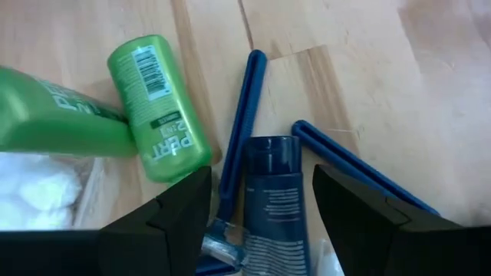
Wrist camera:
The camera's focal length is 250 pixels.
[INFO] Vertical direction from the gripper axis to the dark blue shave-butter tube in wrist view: Down
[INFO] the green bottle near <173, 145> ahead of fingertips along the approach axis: 2.1 centimeters
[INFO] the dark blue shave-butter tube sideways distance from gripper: Right by 0.4 centimeters
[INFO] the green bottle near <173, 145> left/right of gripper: Left
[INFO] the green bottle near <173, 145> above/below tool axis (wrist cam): Up by 0.7 centimeters
